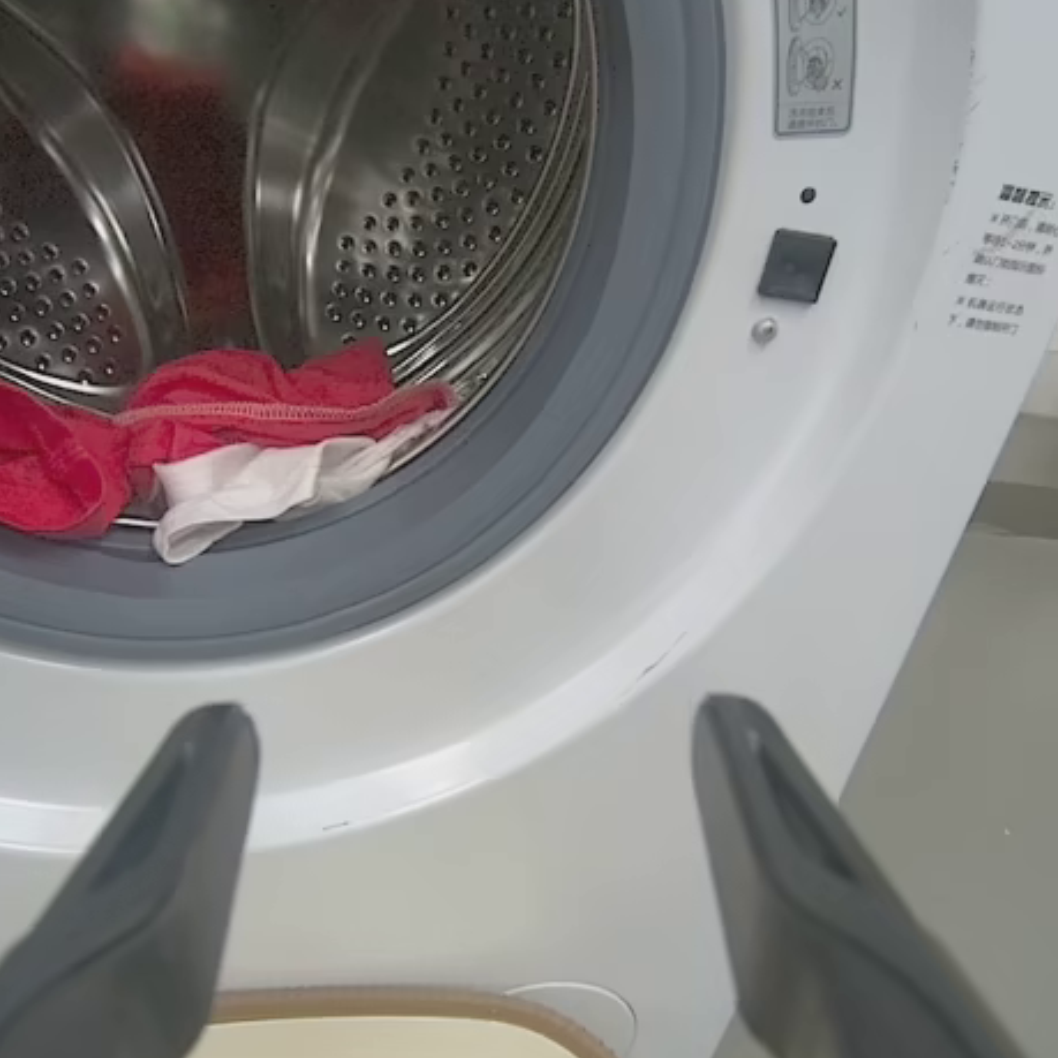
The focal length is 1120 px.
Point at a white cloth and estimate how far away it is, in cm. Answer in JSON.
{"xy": [240, 487], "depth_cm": 43.1}
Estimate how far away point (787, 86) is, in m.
0.35
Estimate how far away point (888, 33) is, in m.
0.35
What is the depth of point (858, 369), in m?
0.40
